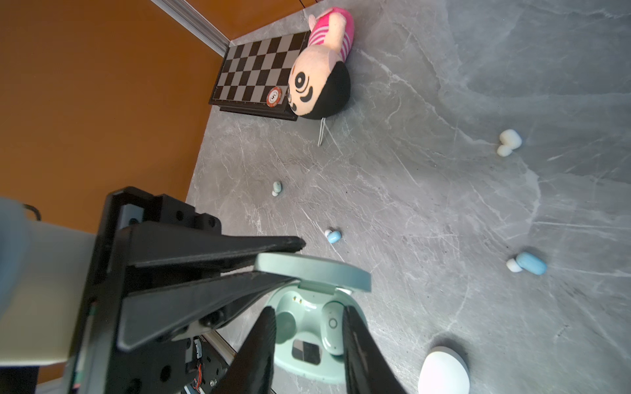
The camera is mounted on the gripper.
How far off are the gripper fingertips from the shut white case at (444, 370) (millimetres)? 222 millimetres
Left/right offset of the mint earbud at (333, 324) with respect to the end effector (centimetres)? right by 1.3 centimetres
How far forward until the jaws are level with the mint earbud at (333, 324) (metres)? 0.008 metres
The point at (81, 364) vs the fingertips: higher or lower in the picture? lower
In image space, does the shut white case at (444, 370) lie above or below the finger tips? below
